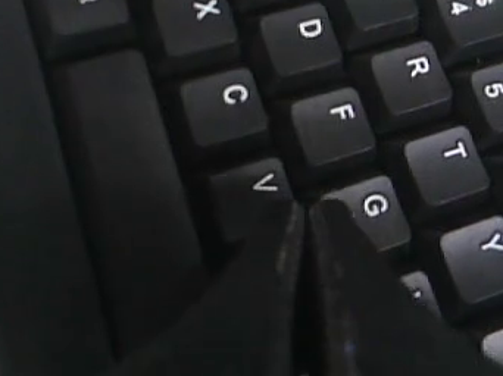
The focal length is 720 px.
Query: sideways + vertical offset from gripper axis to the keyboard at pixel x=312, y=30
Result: right 2 mm, then up 33 mm
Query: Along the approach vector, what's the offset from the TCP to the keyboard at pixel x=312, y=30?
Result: 41 mm
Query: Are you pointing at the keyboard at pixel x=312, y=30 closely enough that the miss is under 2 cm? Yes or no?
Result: no
